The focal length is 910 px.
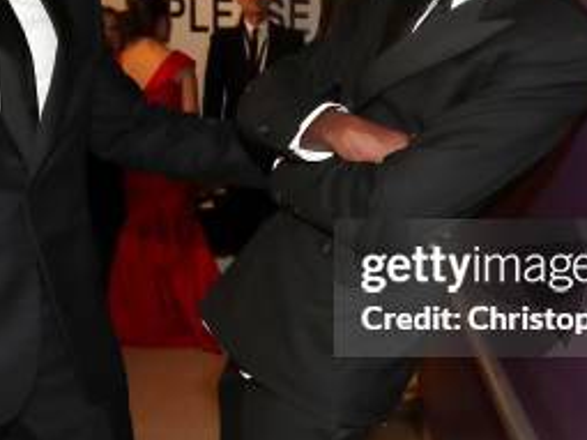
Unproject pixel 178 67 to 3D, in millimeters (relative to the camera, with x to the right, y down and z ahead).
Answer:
(-606, -799, 4711)

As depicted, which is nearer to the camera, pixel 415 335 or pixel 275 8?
pixel 415 335

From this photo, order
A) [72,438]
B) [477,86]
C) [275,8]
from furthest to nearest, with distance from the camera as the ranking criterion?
[275,8] > [72,438] > [477,86]

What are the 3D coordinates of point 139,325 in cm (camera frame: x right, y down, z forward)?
(-79, 53, 466)

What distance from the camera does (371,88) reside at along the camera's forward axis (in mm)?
1594

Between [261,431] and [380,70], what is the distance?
0.69 metres

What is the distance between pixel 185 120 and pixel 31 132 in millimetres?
511

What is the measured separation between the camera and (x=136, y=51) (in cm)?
477

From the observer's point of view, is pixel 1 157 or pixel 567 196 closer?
pixel 1 157

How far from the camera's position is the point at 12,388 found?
5.14ft

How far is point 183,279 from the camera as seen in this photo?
4712mm

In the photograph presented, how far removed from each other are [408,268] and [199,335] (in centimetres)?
314

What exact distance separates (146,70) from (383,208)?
356 centimetres

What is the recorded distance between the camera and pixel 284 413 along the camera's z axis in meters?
1.66

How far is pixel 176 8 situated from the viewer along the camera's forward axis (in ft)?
20.6

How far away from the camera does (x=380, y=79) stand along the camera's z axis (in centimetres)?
157

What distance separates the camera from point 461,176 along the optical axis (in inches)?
54.2

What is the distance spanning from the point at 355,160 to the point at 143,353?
10.8ft

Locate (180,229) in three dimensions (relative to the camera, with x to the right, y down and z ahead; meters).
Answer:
(-0.59, 0.05, 4.76)

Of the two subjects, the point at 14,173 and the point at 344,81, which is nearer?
the point at 14,173

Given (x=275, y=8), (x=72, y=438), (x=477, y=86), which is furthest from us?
(x=275, y=8)

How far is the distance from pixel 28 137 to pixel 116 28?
3747 mm

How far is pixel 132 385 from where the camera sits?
417 cm
